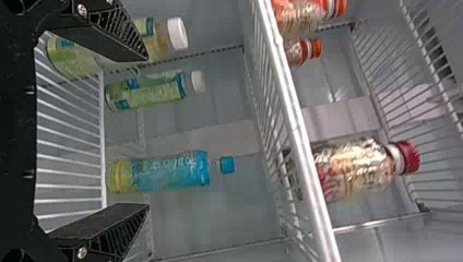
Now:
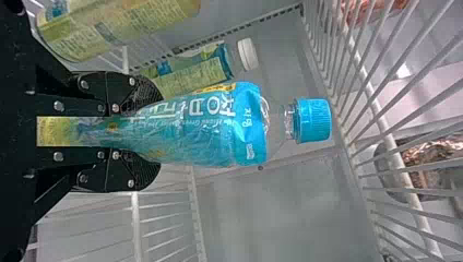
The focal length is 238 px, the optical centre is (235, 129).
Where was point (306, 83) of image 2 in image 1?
[242, 104]
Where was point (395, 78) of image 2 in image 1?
[303, 107]
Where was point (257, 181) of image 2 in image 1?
hidden
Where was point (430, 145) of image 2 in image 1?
hidden
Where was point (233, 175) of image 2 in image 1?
hidden
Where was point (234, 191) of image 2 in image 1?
hidden
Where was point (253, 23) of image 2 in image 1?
[206, 52]
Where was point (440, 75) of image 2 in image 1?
[329, 109]
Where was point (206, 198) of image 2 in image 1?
hidden
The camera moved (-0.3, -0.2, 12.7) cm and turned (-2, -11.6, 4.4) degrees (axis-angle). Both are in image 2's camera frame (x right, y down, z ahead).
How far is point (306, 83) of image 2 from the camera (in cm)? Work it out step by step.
In image 1: (242, 104)
Lens distortion: small
With the camera's turn undone = (242, 104) rotated by (2, 11.6, -4.4) degrees = (289, 92)
Disparity in x = 289 - 306 = -17 px
Pixels from centre = 289 - 235 = 54 px
Depth = (focal length × move right - pixels from centre × move ahead) / disparity = (238 × (-0.3) - 54 × 12.7) / (-17) = (-71.4 - 685.8) / (-17) = -757.2 / (-17) = 44.5 cm
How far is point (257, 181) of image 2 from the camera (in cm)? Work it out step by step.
In image 1: hidden, so can't triangulate
Estimated depth ≈ 43.7 cm
